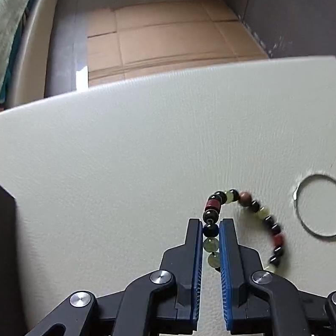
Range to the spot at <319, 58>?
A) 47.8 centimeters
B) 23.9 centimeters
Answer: B
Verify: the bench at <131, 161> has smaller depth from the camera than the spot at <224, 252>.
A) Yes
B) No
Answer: B
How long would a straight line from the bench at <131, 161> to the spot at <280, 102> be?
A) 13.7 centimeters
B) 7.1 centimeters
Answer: A
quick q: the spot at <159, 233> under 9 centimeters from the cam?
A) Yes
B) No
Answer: B
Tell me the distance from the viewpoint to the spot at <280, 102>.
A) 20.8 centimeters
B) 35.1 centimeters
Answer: A
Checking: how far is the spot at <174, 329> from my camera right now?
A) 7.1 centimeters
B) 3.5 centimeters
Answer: A
